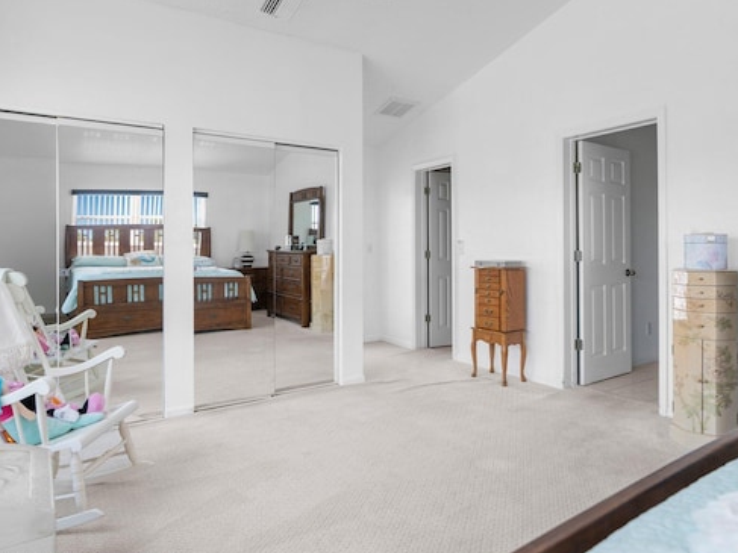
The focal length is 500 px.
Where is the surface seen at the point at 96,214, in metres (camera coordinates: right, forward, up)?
(-1.80, 3.35, 0.41)

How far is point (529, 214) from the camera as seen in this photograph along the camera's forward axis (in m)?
4.36

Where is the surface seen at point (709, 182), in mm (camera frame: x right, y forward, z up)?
(2226, 3151, 614)

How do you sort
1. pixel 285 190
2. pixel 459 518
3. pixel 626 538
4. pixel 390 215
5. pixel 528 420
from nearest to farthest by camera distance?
pixel 626 538 → pixel 459 518 → pixel 528 420 → pixel 285 190 → pixel 390 215

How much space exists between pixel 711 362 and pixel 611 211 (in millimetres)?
1926

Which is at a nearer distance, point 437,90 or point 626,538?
point 626,538

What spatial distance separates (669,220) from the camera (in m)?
3.39

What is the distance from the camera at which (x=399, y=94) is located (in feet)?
16.6

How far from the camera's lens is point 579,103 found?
12.9 feet

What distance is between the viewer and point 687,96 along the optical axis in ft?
10.6

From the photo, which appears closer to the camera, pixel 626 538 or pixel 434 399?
pixel 626 538

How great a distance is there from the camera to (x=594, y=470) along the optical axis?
257 cm

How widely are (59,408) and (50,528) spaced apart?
1113 mm

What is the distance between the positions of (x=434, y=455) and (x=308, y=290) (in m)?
1.91

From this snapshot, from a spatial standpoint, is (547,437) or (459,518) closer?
(459,518)

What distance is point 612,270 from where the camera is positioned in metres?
4.40

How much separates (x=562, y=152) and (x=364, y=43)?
6.23 feet

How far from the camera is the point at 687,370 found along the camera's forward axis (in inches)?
116

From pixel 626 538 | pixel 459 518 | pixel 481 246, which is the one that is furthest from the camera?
pixel 481 246

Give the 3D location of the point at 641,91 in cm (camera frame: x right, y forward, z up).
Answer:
(198, 351, 134)

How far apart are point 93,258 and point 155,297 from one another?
467mm

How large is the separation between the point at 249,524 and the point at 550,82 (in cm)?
394

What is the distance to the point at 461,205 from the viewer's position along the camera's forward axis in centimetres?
506
